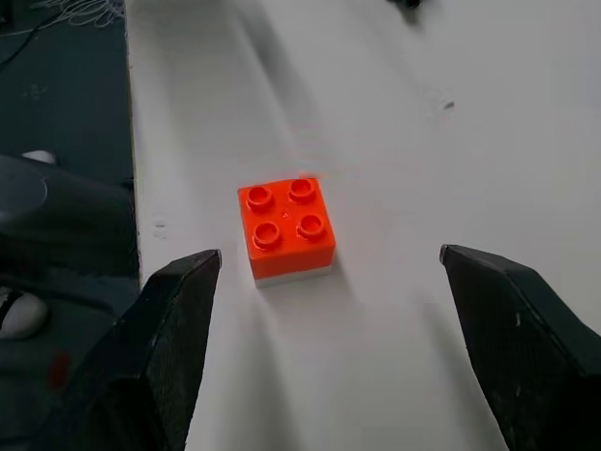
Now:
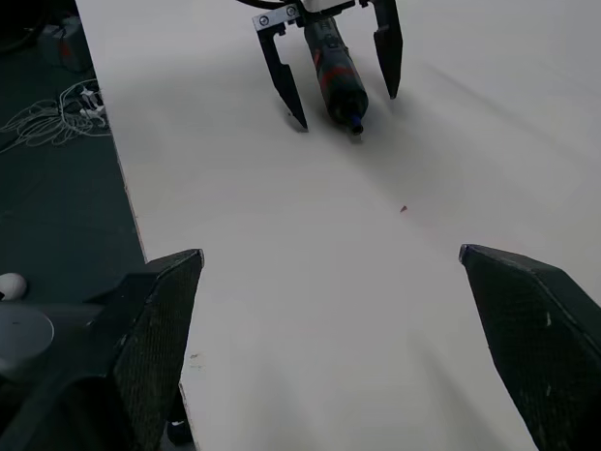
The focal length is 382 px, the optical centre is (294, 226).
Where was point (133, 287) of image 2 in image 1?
on the gripper
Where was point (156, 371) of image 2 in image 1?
on the gripper
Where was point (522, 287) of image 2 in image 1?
on the gripper
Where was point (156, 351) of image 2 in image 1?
on the gripper
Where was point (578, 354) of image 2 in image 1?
on the gripper
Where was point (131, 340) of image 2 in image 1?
on the gripper
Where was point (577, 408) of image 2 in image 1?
on the gripper
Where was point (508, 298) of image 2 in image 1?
on the gripper
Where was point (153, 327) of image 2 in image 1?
on the gripper
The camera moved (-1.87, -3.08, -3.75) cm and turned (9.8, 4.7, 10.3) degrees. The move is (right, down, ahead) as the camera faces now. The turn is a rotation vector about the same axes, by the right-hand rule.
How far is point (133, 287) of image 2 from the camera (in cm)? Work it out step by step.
In image 1: it moves with the camera, so can't triangulate
Depth by eye ~ 7.2 cm
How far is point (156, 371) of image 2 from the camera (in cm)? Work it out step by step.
In image 1: it moves with the camera, so can't triangulate
Depth by eye ~ 7.0 cm
